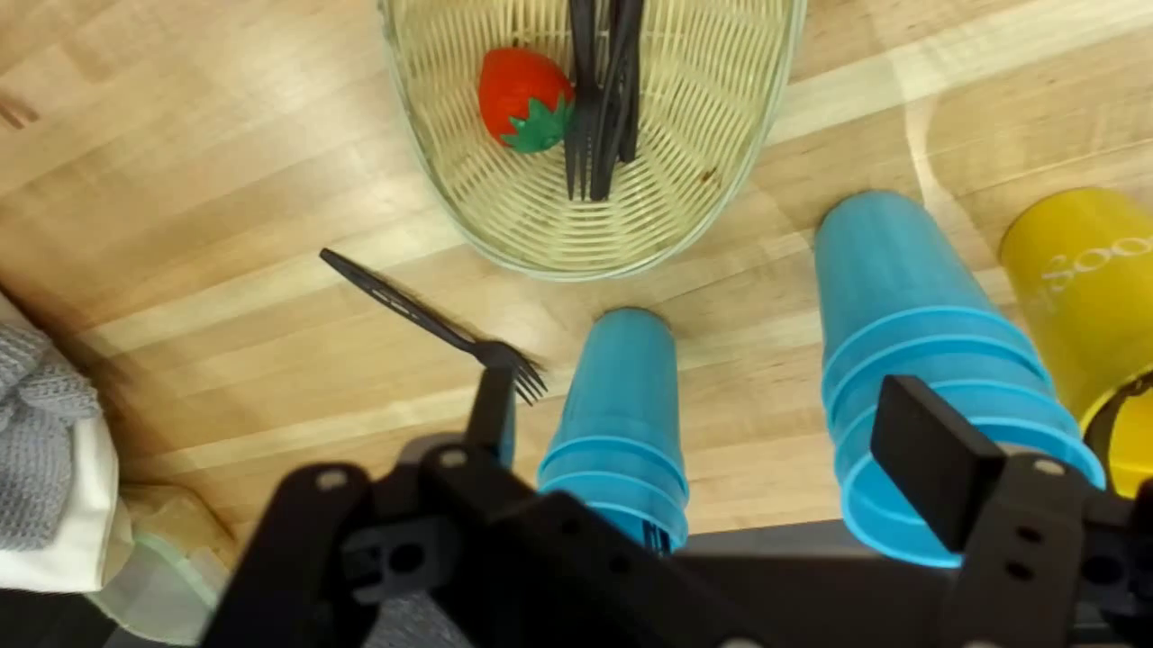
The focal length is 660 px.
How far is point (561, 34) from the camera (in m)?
0.305
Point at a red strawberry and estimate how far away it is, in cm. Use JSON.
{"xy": [518, 89], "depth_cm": 28.0}
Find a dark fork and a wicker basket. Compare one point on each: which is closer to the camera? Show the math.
Dark fork: at (413, 310), depth ≈ 42.3 cm
Wicker basket: at (694, 163), depth ≈ 30.6 cm
Depths: 30.6 < 42.3
Closer: wicker basket
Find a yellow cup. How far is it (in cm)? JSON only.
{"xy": [1080, 287], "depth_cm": 27.3}
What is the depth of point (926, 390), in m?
0.146
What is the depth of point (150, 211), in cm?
41.5
